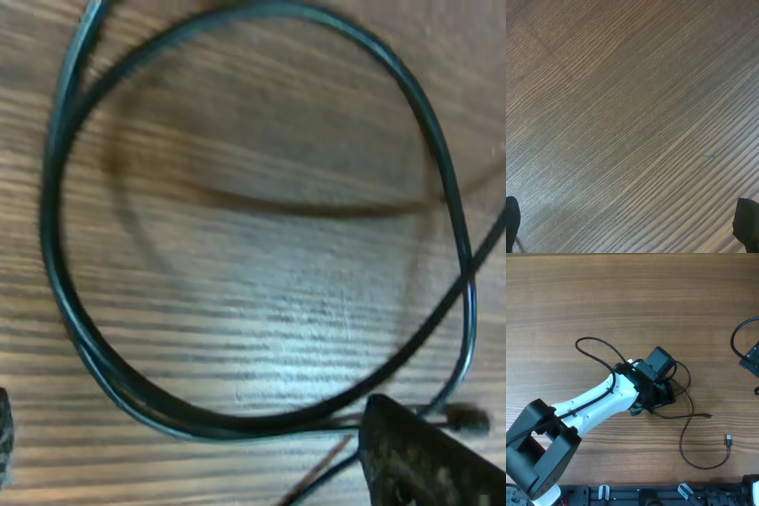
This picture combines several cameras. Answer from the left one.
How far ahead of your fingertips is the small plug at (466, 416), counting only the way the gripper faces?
7.0 cm
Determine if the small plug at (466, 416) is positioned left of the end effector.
Nope
